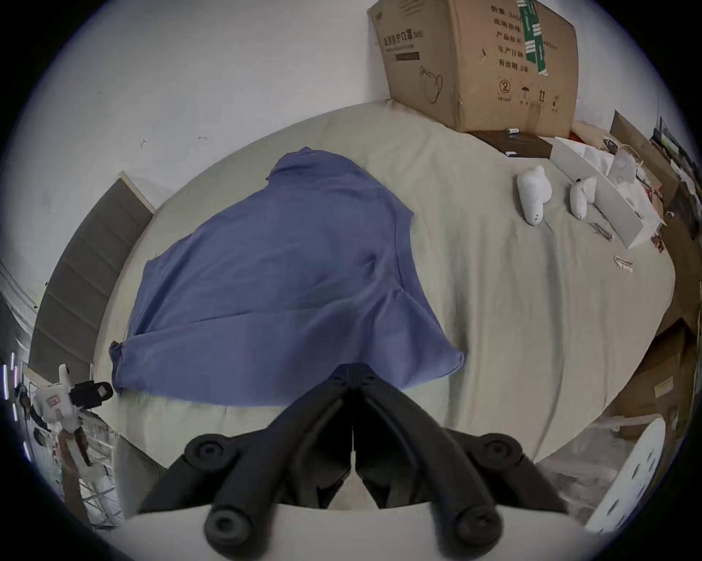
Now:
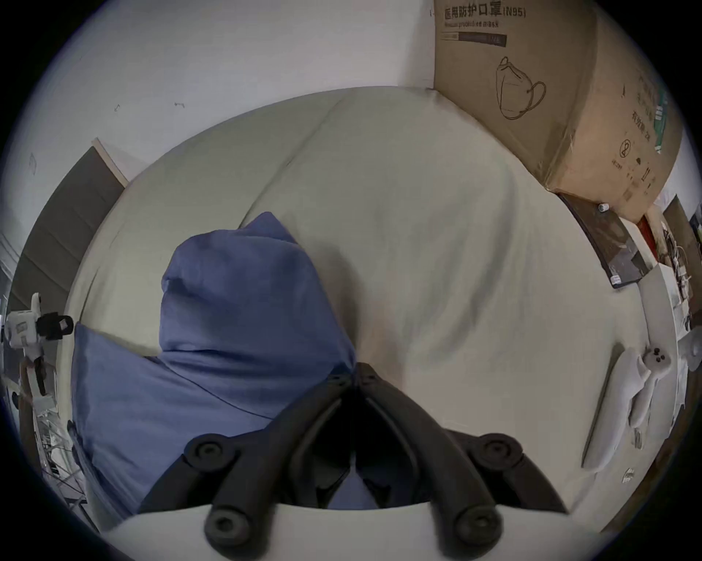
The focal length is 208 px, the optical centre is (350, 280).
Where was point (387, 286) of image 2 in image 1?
[370, 169]
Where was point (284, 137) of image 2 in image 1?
[303, 143]
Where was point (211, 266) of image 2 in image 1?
[291, 182]
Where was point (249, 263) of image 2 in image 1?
[311, 175]
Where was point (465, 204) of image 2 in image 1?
[402, 145]
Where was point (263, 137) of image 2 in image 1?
[288, 146]
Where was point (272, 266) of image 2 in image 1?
[322, 174]
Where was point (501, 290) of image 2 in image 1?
[419, 162]
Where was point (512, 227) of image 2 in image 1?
[426, 146]
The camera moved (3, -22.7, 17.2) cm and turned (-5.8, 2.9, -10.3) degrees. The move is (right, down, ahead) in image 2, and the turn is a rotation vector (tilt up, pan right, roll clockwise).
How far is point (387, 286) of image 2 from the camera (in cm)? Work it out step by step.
In image 1: (370, 169)
Lens distortion: too large to triangulate
Depth ≈ 14.5 cm
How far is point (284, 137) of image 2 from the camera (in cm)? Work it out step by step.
In image 1: (303, 143)
Lens distortion: too large to triangulate
Depth ≈ 29.8 cm
